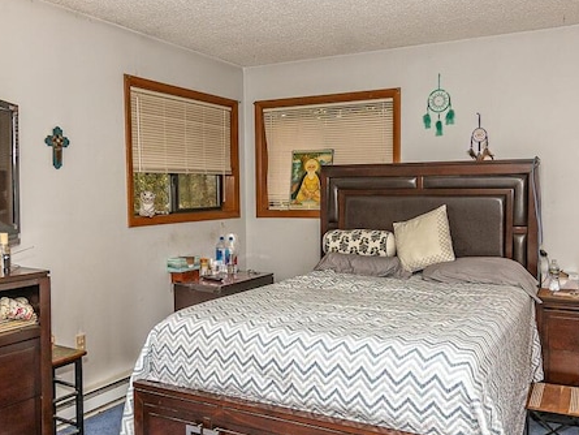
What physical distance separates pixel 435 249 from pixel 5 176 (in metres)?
2.78

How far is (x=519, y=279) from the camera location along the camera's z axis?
149 inches

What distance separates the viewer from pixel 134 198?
4341 mm

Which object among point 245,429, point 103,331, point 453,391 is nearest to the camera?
point 453,391

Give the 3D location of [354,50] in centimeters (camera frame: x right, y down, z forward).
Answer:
(55, -141, 486)

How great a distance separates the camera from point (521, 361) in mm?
3056

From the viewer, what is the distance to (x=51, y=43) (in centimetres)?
366

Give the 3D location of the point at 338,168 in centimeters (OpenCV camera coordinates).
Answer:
(42, -41, 486)

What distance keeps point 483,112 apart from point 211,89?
2.32 meters

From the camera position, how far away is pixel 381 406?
230 cm

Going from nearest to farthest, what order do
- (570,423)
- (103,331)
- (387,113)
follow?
1. (570,423)
2. (103,331)
3. (387,113)

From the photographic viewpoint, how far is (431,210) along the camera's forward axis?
175 inches

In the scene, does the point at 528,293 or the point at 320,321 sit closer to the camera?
the point at 320,321

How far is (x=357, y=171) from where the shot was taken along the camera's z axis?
4754 mm

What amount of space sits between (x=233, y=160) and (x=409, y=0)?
2.38 meters

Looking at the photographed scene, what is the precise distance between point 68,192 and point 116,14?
122 cm

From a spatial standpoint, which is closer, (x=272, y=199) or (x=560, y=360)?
(x=560, y=360)

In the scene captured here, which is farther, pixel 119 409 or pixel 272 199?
pixel 272 199

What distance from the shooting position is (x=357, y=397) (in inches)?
92.6

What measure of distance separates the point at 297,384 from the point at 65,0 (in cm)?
273

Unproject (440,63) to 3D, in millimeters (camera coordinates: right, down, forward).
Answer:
(1222, -1247, 4634)

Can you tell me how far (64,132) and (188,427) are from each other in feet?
6.88

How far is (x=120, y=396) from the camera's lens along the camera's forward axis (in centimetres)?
413
